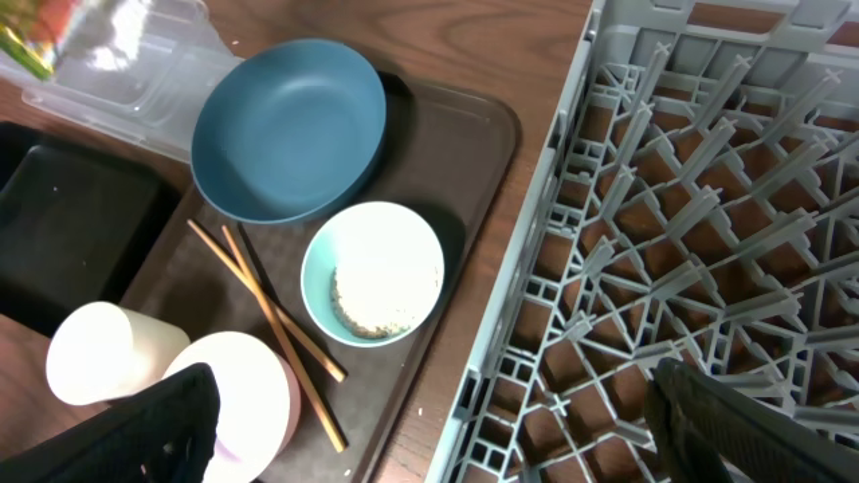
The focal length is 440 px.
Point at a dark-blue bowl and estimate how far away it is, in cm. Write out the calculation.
Location: (290, 122)
Edges: (288, 43), (288, 222)
Apparent span = 222 - 43 = 179 px
Actual span ≈ 18.8 cm
Depth = focal length * actual span / apparent span = 440 * 18.8 / 179 = 46.2 cm
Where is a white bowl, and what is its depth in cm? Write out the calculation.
Location: (377, 243)
Edges: (320, 327), (425, 221)
Apparent span = sqrt((425 - 320)^2 + (327 - 221)^2) = 149 px
Actual span ≈ 12.2 cm
Depth = focal length * actual span / apparent span = 440 * 12.2 / 149 = 36.0 cm
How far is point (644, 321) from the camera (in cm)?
33.2
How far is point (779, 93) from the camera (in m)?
0.364
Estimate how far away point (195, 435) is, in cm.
8.7
